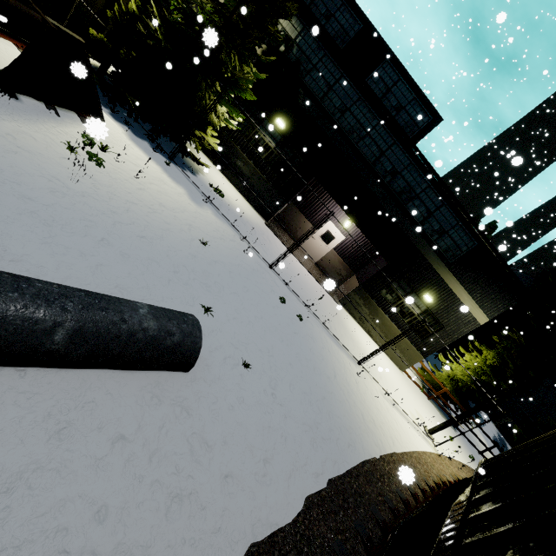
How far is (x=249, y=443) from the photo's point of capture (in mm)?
4402

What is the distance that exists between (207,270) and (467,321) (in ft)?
49.3

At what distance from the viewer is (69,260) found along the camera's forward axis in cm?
407

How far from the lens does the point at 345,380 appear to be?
9.16 metres

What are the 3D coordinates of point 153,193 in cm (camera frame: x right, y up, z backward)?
(-333, 226, -742)

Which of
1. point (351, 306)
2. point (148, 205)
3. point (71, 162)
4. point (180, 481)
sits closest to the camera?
point (180, 481)

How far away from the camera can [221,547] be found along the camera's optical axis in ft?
10.3

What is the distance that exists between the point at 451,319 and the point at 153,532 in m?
16.6

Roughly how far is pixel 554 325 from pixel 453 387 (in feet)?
22.2

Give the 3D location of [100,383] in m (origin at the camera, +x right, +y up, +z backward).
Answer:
(-2.10, -1.25, -3.28)

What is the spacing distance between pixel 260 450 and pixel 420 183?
13.9 metres

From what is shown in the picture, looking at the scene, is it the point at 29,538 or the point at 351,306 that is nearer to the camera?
the point at 29,538

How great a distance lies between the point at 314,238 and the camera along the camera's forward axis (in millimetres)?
17141

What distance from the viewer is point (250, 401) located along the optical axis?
5.05 metres

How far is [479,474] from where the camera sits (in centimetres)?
732

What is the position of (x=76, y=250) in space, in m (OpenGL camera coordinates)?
(-3.10, 0.42, -4.27)

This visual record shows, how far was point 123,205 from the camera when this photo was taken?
601 centimetres

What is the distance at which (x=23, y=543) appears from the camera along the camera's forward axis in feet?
6.94

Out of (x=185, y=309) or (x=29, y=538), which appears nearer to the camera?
(x=29, y=538)

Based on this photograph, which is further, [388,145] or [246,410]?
[388,145]

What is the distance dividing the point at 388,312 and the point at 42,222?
1547cm

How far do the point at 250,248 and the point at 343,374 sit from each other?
5.54 m

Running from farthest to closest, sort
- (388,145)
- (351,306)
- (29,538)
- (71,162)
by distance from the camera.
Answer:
1. (351,306)
2. (388,145)
3. (71,162)
4. (29,538)
